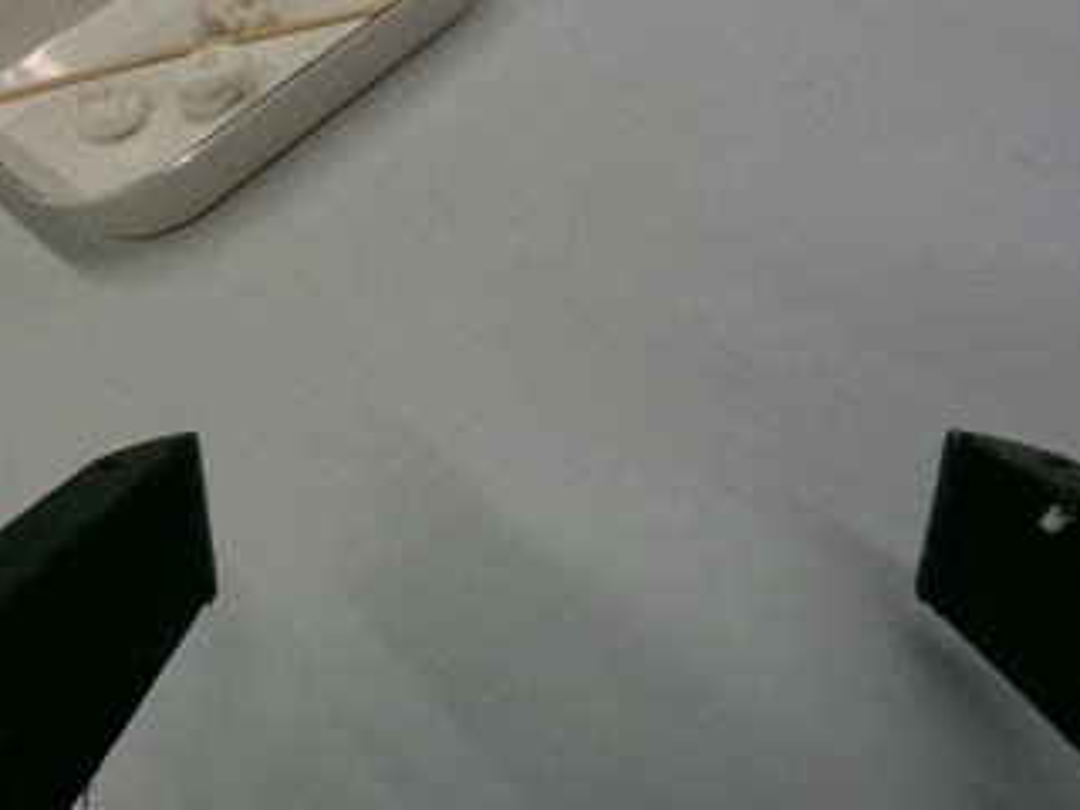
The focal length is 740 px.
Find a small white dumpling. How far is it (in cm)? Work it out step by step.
Location: (214, 79)
Endpoints: (177, 97), (250, 61)
Size in the image = sqrt((250 - 177)**2 + (97 - 61)**2) = 81 px
Actual size ~ 2.2 cm
Depth = focal length * actual size / size in the image = 740 * 2.2 / 81 = 20.1 cm
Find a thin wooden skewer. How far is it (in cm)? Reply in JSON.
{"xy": [21, 92], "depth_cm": 24.0}
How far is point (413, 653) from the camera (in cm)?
11.1
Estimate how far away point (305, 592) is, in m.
0.120
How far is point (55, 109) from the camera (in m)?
0.229
